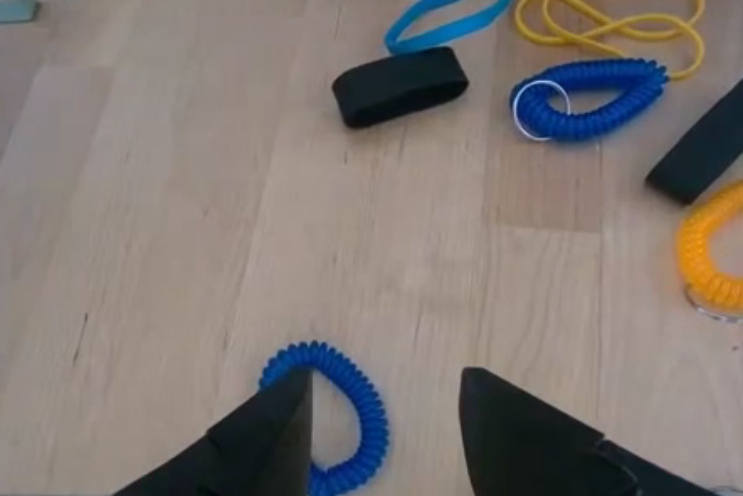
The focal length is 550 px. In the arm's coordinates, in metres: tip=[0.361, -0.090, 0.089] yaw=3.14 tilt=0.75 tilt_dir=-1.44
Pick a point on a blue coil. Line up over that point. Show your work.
Blue coil: at (335, 480)
Going straight down, the gripper lands at: (397, 450)
Offset right in the picture ~ -0.022 m
Offset up in the picture ~ -0.010 m
Picture right, in the arm's axes = (cos(yaw), sin(yaw)) = (cos(3.14), sin(3.14)) = (-1.000, 0.002)
Picture up, in the arm's axes = (-sin(yaw), cos(yaw)) = (-0.002, -1.000)
Move = offset right * picture right + offset up * picture up = -0.022 * (-1.000, 0.002) + (-0.010) * (-0.002, -1.000) = (0.022, 0.010) m
Goal = tip + move = (0.361, -0.090) + (0.022, 0.010) = (0.383, -0.080) m
Distance to move = sqrt(0.022**2 + 0.010**2) = 0.024 m
Already lined up (within 0.02 m)? 0.024 >= 0.02, so no
